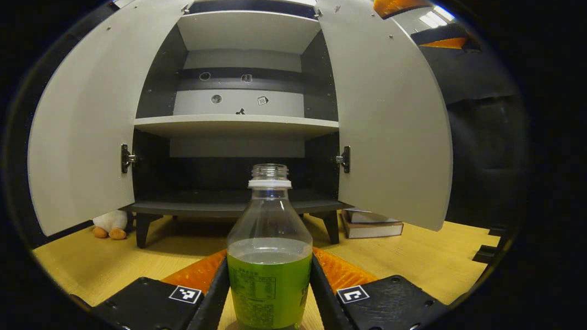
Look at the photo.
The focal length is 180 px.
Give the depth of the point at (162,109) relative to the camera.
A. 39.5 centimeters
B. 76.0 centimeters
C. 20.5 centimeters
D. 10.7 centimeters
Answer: A
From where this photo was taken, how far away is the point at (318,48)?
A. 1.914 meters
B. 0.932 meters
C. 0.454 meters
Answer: C
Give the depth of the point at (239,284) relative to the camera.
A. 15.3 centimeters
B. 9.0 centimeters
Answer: B
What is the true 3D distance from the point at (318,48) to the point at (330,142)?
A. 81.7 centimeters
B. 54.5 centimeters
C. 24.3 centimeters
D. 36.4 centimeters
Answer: D
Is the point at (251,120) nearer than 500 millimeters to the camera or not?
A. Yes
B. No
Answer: A
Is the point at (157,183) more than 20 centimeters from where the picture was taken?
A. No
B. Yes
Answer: B
